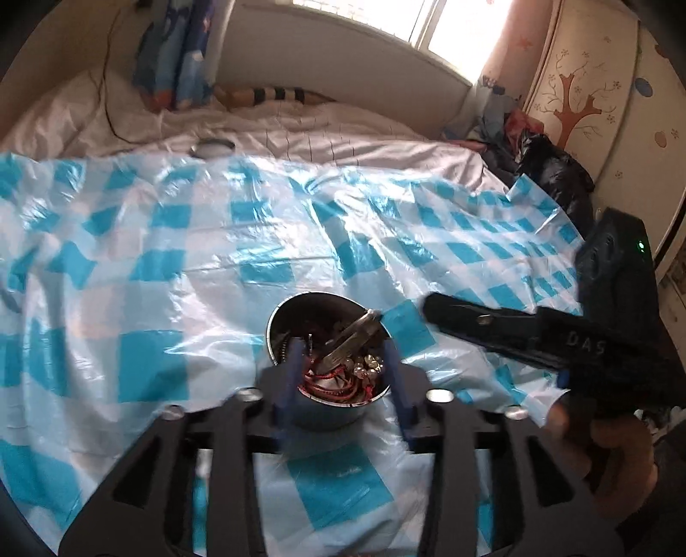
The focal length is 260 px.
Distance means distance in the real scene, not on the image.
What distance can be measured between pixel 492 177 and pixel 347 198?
71.3 cm

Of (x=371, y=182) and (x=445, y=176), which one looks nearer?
(x=371, y=182)

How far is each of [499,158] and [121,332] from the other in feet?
4.117

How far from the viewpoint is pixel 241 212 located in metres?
0.328

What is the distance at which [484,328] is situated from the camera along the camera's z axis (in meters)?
0.116

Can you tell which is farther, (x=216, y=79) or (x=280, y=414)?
(x=216, y=79)

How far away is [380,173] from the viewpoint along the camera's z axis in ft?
1.784

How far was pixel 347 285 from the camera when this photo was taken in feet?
0.944

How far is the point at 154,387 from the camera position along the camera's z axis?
135mm

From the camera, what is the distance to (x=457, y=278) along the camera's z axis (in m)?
0.329

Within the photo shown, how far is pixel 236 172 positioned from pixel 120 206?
204mm

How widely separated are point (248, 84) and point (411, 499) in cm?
103.7

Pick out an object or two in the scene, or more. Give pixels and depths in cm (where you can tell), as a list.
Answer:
- black bag (553, 171): 67.0 cm
- silver bangle (352, 338)
- round metal tin (329, 414): 15.0 cm
- blue-and-white checked plastic sheet (171, 256): 22.8 cm

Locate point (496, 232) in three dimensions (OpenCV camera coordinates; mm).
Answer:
(367, -109, 537)

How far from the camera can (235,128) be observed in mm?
533

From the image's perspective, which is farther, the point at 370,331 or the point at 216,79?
the point at 216,79

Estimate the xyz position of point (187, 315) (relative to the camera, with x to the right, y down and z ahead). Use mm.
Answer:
(-122, 29, 184)

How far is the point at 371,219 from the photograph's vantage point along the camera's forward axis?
382mm
